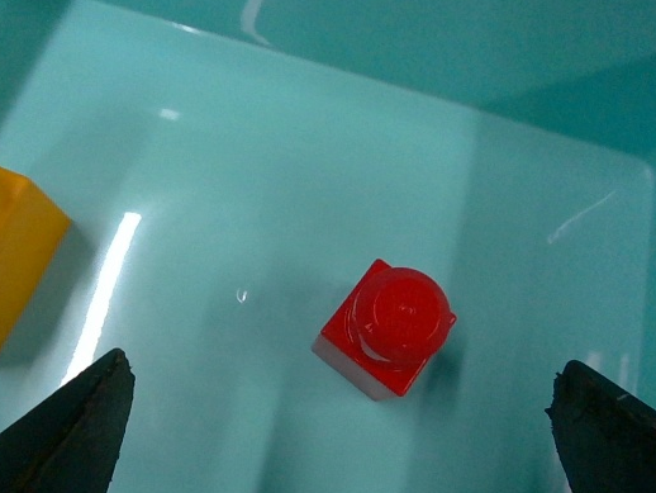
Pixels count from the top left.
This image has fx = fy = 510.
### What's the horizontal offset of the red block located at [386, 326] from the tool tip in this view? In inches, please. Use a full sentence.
The TCP must translate sideways to align with the red block located at [386, 326], by 0.6 inches to the right.

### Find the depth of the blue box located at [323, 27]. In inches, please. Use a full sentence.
From where the picture was taken, the blue box located at [323, 27] is about 7.6 inches away.

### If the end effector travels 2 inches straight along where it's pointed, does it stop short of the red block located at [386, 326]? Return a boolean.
false

